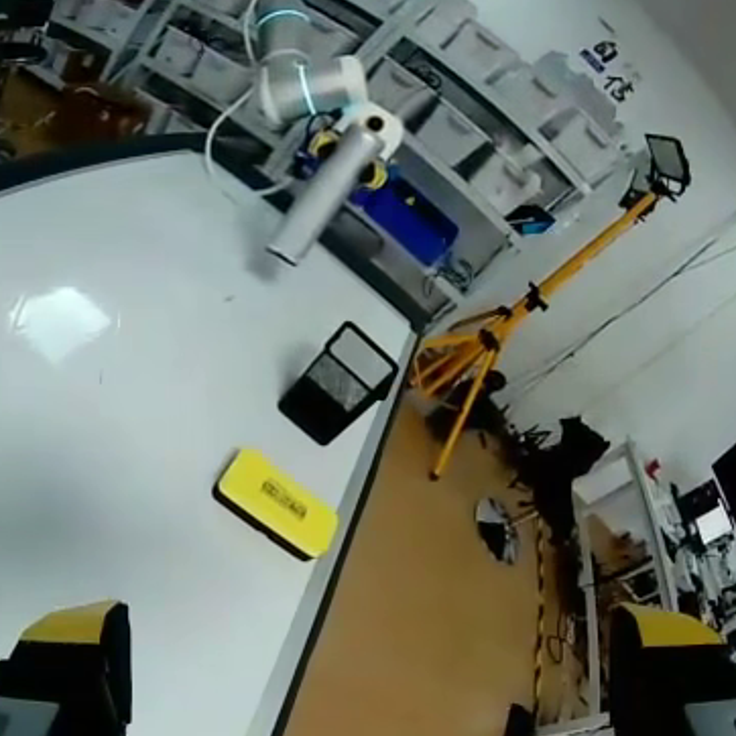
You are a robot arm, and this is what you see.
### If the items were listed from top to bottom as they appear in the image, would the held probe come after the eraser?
No

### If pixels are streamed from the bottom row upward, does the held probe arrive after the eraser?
Yes

